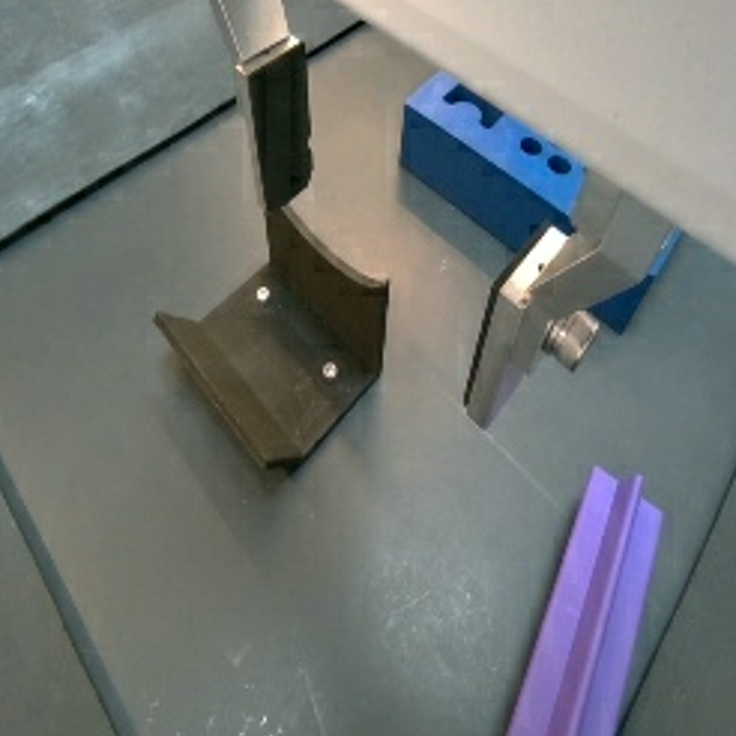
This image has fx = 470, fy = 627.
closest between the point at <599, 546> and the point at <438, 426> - the point at <599, 546>
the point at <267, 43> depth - 145 millimetres
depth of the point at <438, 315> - 371 millimetres
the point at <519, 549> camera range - 292 millimetres
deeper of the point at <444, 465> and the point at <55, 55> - the point at <55, 55>
